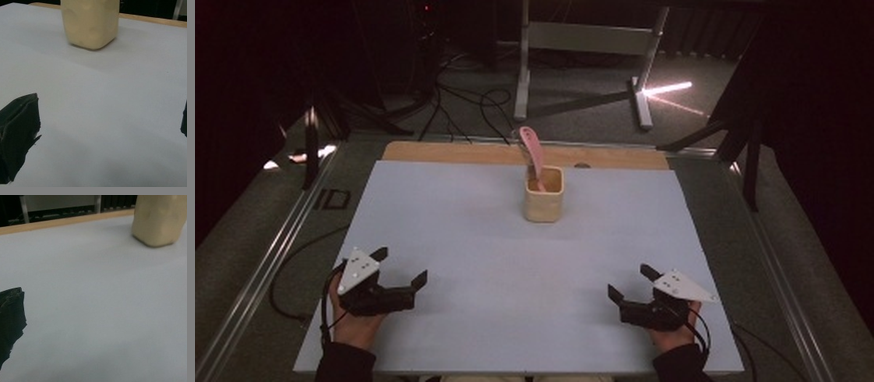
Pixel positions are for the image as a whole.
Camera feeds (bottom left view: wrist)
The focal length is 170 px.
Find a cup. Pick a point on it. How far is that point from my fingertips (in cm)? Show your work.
Where the fingertips would meet: pixel (106, 299), depth ≈ 11.4 cm
Cup: pixel (161, 219), depth ≈ 30.1 cm
Ahead = object depth − fingertip depth = 30.1 − 11.4 = 18.7 cm
Right of the fingertips ≈ 11.5 cm
Down from the fingertips ≈ -13.1 cm
Total distance = √(ahead² + right² + down²) = √(18.7² + 11.5² + (-13.1)²) = 25.6 cm
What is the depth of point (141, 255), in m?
0.322
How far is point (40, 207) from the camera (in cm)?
159.4
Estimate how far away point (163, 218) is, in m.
0.300
